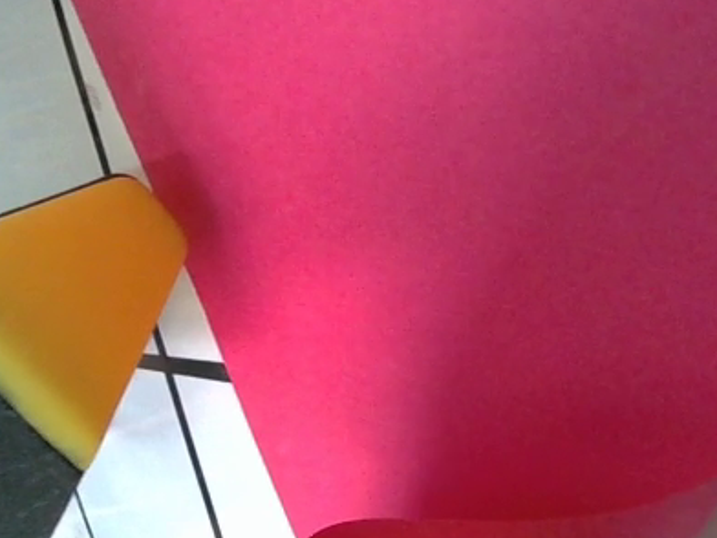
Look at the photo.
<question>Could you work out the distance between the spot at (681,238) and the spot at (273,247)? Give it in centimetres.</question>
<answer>6.0 cm.</answer>
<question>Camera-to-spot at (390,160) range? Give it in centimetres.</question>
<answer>8.9 cm.</answer>
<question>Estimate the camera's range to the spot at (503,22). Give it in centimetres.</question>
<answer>7.4 cm.</answer>
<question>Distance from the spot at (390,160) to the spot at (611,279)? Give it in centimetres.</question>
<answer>3.0 cm.</answer>
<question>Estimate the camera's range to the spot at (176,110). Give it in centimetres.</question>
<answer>12.0 cm.</answer>
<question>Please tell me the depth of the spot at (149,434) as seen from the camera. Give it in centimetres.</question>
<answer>17.1 cm.</answer>
